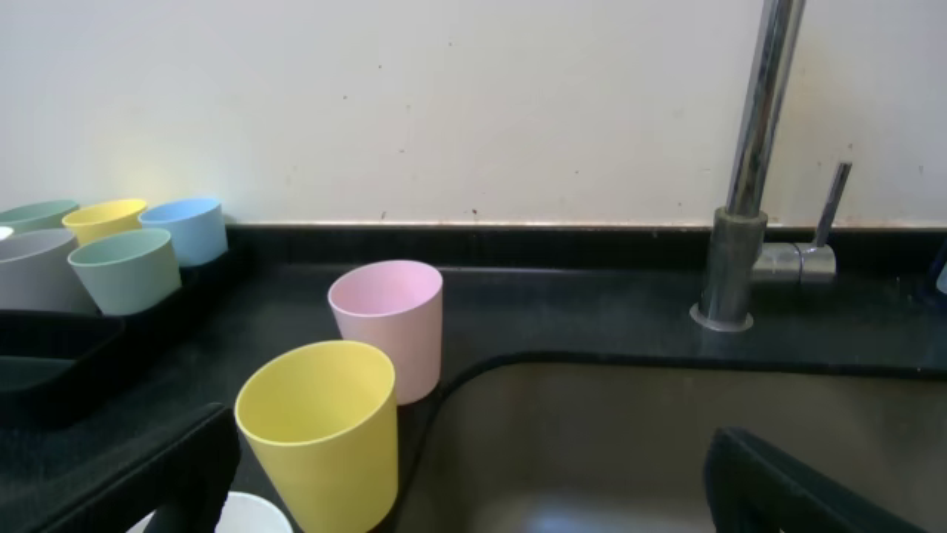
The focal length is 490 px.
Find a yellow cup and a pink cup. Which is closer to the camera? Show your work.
Yellow cup: at (317, 415), depth ≈ 25.9 cm
Pink cup: at (395, 293), depth ≈ 34.8 cm
Comparison: 25.9 < 34.8
Answer: yellow cup
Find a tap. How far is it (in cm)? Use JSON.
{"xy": [745, 261], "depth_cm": 36.5}
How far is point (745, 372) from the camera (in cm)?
35.2
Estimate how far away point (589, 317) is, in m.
0.41
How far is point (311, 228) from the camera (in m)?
0.52
